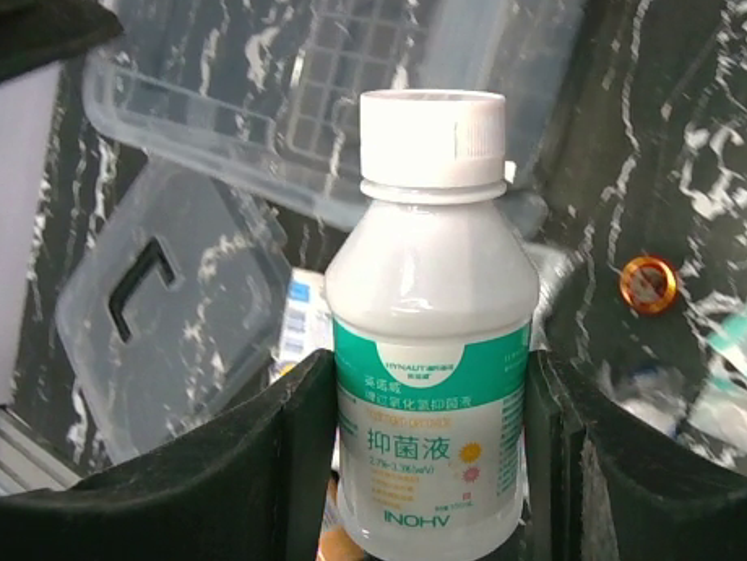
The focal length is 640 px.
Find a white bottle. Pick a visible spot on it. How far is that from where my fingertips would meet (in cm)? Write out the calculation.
Where the fingertips would meet: pixel (434, 362), depth ≈ 14.9 cm
White bottle: pixel (432, 285), depth ≈ 11.8 cm
Ahead = object depth - fingertip depth = 11.8 - 14.9 = -3.1 cm
Right of the fingertips ≈ 0.1 cm
Down from the fingertips ≈ -1.8 cm
Straight-line distance = √(ahead² + right² + down²) = √((-3.1)² + 0.1² + (-1.8)²) = 3.6 cm
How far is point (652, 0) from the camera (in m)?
0.297
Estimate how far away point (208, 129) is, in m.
0.445
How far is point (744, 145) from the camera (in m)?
0.276
